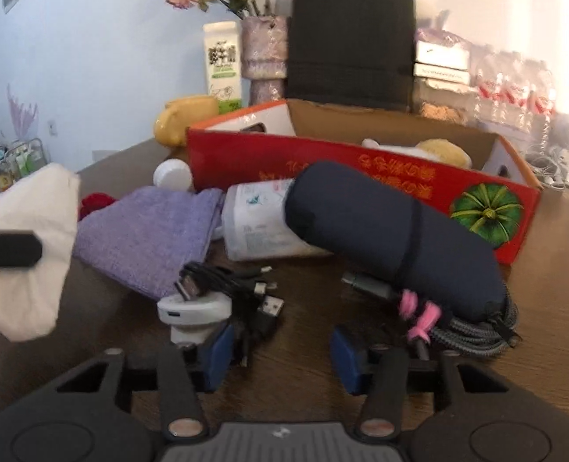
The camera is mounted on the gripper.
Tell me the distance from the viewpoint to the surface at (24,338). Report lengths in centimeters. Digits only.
11.9

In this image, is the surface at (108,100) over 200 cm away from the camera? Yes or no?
no

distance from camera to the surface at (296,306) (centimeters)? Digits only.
19.6

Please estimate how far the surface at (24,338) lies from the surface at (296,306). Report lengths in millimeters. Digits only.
159

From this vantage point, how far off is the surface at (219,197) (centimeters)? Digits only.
28.8

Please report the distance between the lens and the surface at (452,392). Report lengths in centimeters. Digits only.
6.3

